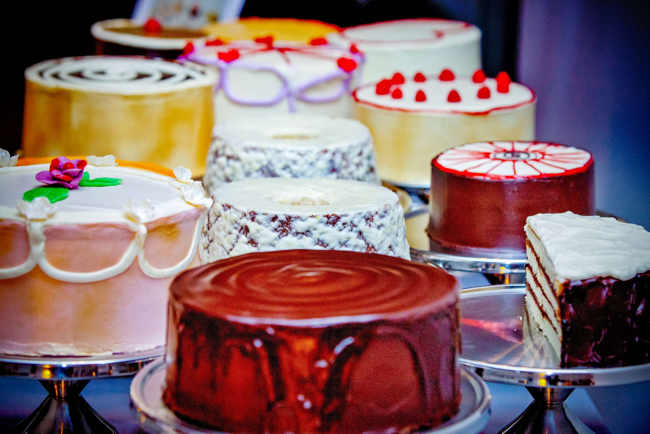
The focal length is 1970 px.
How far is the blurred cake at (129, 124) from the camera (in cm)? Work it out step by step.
Opposite edges: (24, 99), (213, 123)
Actual size ≈ 25.3 cm
Apparent size = √((213 − 24)² + (123 − 99)²) = 191 px
Distance = focal length × actual size / apparent size = 1970 × 25.3 / 191 = 260.9 cm
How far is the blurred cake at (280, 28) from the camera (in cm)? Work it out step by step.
Opposite edges: (204, 28), (338, 31)
Actual size ≈ 21.7 cm
Apparent size = √((338 − 204)² + (31 − 28)²) = 134 px
Distance = focal length × actual size / apparent size = 1970 × 21.7 / 134 = 319.0 cm
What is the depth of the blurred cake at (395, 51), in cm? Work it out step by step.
Opposite edges: (330, 42), (478, 28)
Actual size ≈ 22.8 cm
Apparent size = √((478 − 330)² + (42 − 28)²) = 149 px
Distance = focal length × actual size / apparent size = 1970 × 22.8 / 149 = 301.4 cm
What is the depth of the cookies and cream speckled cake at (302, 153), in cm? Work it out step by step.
Opposite edges: (206, 158), (374, 148)
Actual size ≈ 21.3 cm
Apparent size = √((374 − 206)² + (158 − 148)²) = 168 px
Distance = focal length × actual size / apparent size = 1970 × 21.3 / 168 = 249.8 cm
